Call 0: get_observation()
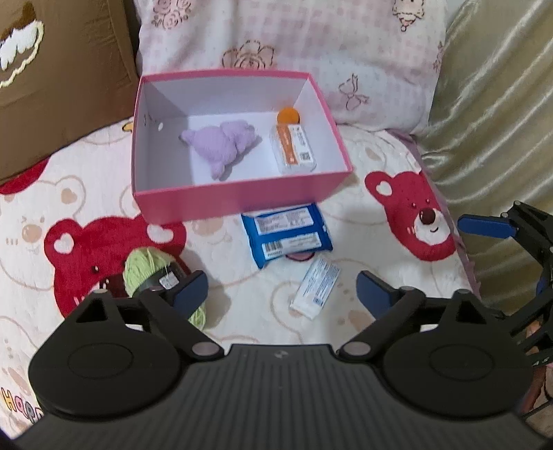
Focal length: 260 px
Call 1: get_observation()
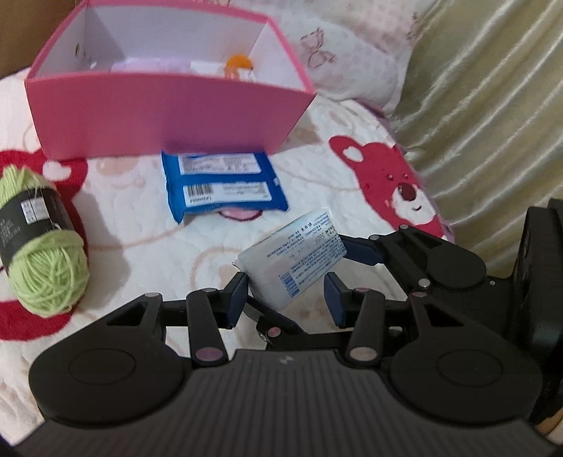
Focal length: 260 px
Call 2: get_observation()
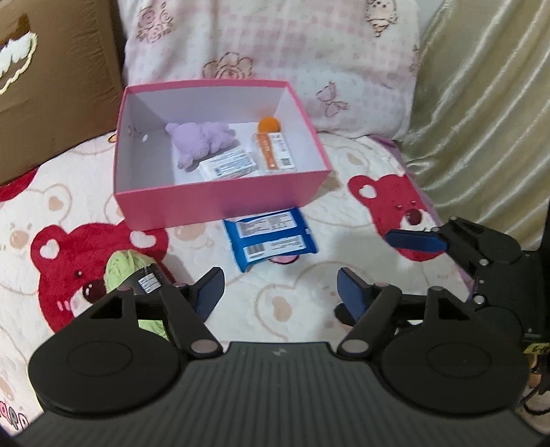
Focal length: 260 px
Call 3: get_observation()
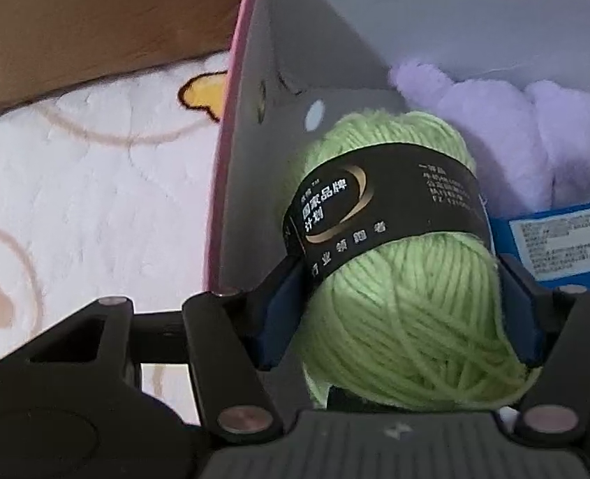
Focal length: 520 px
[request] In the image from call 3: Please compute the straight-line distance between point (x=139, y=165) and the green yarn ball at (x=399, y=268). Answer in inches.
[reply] 7.0 inches.
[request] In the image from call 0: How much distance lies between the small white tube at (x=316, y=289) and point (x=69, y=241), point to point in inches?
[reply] 15.1 inches.
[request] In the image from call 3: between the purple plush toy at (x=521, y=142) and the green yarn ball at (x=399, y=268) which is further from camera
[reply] The purple plush toy.
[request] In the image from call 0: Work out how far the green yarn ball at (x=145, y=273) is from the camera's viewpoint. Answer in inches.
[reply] 10.3 inches.
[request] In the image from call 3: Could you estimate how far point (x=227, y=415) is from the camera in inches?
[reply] 2.8 inches.
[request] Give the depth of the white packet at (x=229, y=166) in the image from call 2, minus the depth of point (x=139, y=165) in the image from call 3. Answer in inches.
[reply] 5.7 inches.
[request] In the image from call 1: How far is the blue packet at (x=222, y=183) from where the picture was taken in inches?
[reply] 10.0 inches.
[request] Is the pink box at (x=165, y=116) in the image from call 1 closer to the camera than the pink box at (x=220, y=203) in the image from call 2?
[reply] Yep.
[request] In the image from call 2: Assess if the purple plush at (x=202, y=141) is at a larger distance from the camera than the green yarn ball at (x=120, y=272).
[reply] Yep.
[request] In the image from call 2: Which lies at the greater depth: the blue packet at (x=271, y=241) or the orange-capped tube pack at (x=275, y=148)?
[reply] The orange-capped tube pack.
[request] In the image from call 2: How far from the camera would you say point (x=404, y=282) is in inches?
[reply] 15.9 inches.
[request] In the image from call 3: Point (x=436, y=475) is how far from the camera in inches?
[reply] 2.2 inches.
